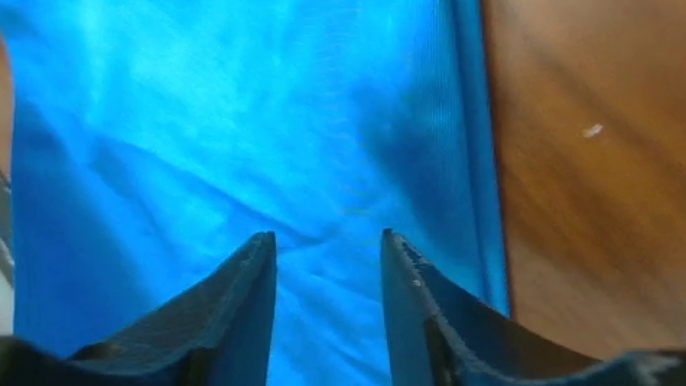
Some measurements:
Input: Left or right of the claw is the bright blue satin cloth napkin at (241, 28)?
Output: left
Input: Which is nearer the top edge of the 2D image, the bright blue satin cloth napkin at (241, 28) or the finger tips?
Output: The bright blue satin cloth napkin at (241, 28) is nearer the top of the 2D image than the finger tips.
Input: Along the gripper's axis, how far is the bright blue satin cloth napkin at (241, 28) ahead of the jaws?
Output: It's 0.073 m.
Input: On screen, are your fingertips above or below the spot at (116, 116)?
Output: In the photo, the fingertips are below the spot at (116, 116).
